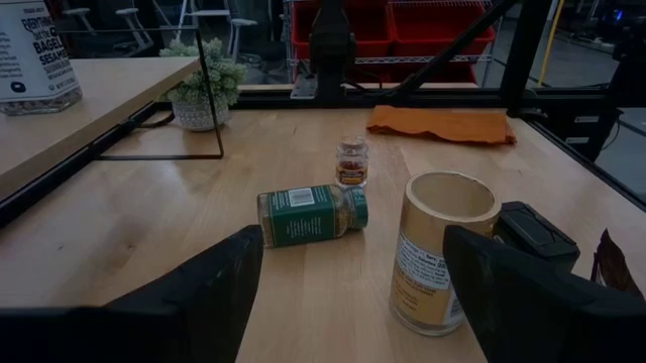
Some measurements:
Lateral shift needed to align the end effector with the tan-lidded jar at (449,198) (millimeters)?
right 76
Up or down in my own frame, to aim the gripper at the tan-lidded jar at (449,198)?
down
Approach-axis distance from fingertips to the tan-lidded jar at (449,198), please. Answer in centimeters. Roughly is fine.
11
